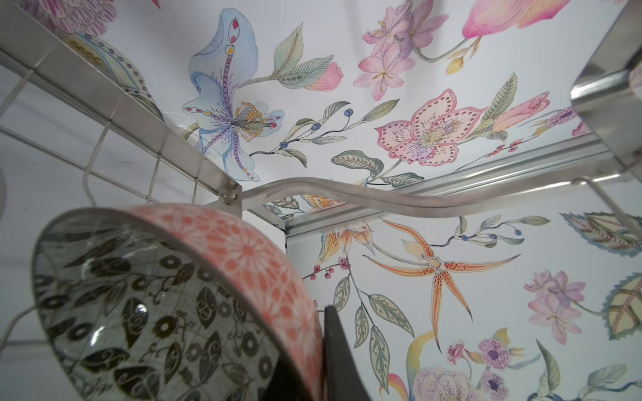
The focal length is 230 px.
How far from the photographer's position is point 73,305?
0.09 meters

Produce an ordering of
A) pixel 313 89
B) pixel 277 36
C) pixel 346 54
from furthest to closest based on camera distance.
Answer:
1. pixel 313 89
2. pixel 346 54
3. pixel 277 36

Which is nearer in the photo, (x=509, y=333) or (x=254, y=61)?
(x=254, y=61)

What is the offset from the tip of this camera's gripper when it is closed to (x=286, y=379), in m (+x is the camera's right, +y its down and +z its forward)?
(-0.006, -0.004, -0.036)

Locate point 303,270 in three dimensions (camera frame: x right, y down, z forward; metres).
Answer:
(-0.021, 0.171, 0.504)

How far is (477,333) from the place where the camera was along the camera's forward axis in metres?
0.36

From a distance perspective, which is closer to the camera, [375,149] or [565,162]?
[375,149]

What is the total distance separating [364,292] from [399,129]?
0.975 feet

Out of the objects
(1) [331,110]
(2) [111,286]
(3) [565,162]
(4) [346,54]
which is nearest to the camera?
(2) [111,286]

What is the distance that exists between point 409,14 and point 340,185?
0.17 meters

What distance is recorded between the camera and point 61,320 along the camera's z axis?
91 millimetres

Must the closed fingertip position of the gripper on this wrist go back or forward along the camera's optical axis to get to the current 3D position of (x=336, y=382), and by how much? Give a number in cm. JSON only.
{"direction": "back", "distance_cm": 3.7}

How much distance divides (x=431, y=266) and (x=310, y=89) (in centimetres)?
36.9

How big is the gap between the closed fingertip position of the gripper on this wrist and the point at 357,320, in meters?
0.39

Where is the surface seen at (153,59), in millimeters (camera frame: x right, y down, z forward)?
(-150, -114, 211)

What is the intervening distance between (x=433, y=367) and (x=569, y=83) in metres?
0.43

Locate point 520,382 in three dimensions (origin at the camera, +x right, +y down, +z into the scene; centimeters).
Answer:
(30.2, 26.1, 32.4)

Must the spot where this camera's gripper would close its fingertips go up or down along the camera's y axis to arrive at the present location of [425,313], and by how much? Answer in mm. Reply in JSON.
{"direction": "down", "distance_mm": 154}

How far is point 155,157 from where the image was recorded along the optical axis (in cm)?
18.2

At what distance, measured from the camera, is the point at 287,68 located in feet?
0.79

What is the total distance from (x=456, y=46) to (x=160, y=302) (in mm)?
329

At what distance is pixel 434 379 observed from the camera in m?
0.36

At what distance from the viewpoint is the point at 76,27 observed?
17.7 cm

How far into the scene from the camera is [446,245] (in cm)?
42.4

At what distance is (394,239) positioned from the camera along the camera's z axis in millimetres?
462

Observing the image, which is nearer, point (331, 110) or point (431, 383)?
point (331, 110)

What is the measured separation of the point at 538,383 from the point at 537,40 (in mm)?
423
